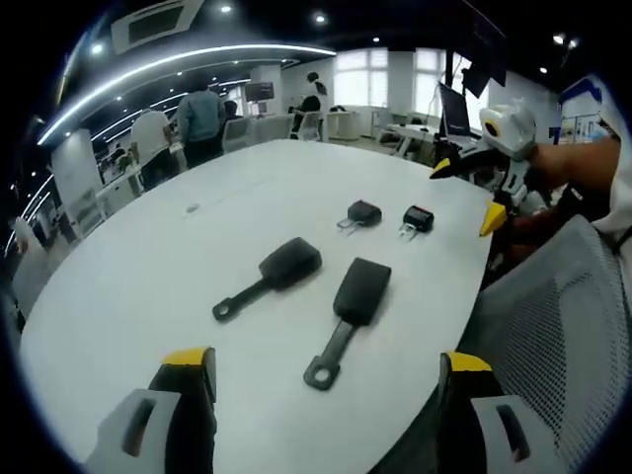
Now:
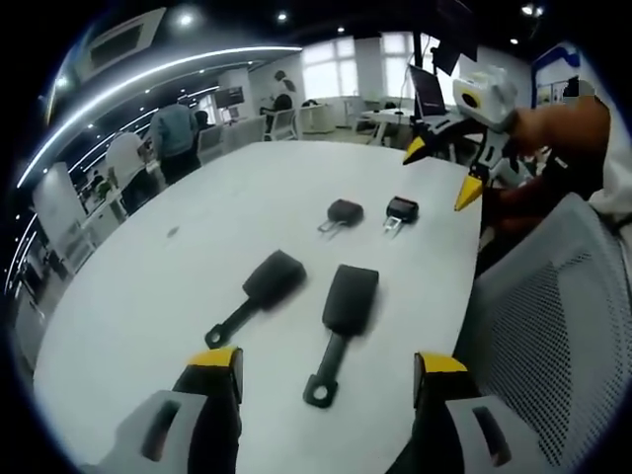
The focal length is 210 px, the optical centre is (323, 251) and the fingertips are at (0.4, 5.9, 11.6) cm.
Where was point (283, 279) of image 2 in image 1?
[299, 264]
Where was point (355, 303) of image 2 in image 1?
[367, 295]
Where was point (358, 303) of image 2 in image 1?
[369, 295]
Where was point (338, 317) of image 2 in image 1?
[348, 305]
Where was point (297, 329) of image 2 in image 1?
[306, 312]
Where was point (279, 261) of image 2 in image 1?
[298, 247]
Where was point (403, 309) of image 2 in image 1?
[410, 306]
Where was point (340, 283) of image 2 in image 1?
[353, 275]
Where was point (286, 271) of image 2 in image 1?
[303, 256]
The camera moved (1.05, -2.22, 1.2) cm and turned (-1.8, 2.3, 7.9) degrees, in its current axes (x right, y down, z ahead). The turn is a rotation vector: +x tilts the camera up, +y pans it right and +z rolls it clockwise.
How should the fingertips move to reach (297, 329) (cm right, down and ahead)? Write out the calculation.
Match in image 1: (306, 312)
Lens distortion: too large to triangulate
Depth ≈ 22.4 cm
Right of the camera ≈ -2.9 cm
Down from the camera ≈ 8.7 cm
From the fingertips = (right, down, depth) − fingertips = (-2.9, 8.7, 22.4) − (0.4, 5.9, 11.6) = (-3.3, 2.8, 10.8) cm
If I closed now, would that point be between the fingertips? no
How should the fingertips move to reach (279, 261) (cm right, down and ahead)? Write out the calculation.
Match in image 1: (298, 247)
Lens distortion: small
Without the rotation = (298, 247) rotated by (1.8, -2.3, -7.9) degrees = (289, 244)
Parallax in y = 244 − 261 = -17 px
Pixels from centre = 244 − 251 = -7 px
Depth = (focal length × move down − pixels from centre × move ahead) ÷ parallax = (210 × (-2.22) − (-7) × 1.2) ÷ (-17) = (-466.2 − (-8.4)) ÷ (-17) = -457.8 ÷ (-17) = 26.9 cm
Right of the camera = (x − centre x) × depth ÷ focal length = (279 − 323) × 26.9 ÷ 210 = -5.6 cm
Down from the camera = (y − centre y) × depth ÷ focal length = (261 − 251) × 26.9 ÷ 210 = 1.3 cm
From the fingertips = (right, down, depth) − fingertips = (-5.6, 1.3, 26.9) − (0.4, 5.9, 11.6) = (-6.0, -4.6, 15.3) cm
If I closed now, would that point be between the fingertips? no
